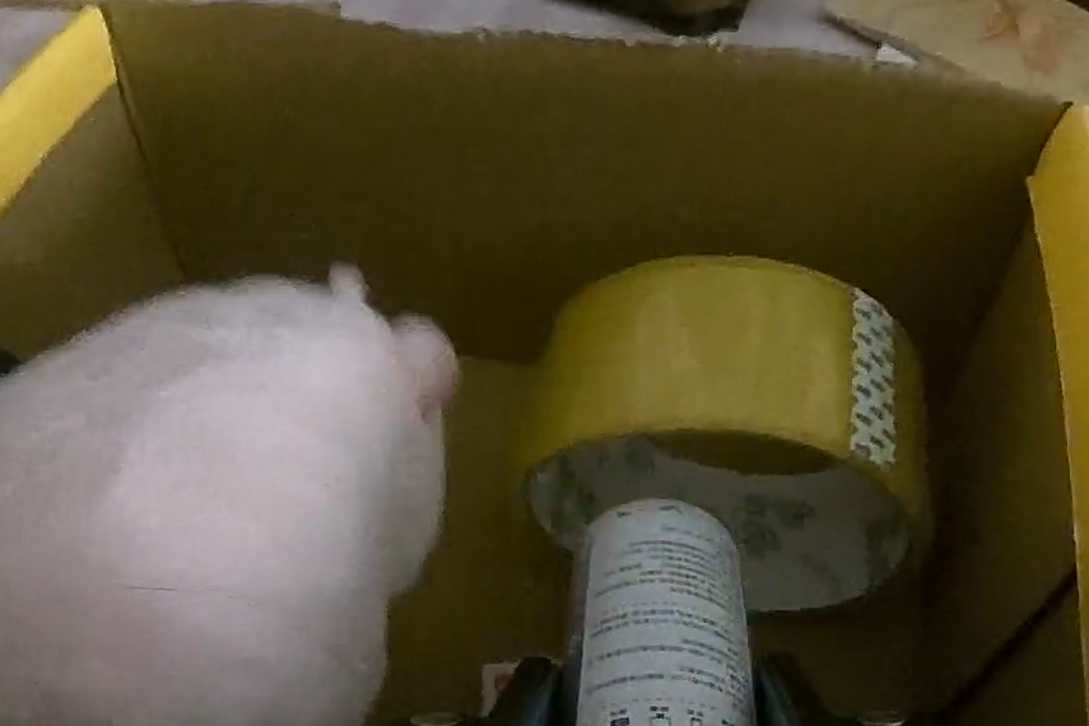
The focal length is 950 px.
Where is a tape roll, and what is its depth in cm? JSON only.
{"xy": [734, 358], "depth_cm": 17.6}
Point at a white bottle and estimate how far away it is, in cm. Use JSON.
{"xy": [662, 666], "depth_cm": 12.9}
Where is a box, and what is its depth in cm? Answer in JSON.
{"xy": [530, 139], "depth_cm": 19.8}
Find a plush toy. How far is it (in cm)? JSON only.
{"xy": [175, 510], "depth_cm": 10.4}
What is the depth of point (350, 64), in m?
0.191
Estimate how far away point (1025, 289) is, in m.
0.186
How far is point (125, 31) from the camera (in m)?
0.191
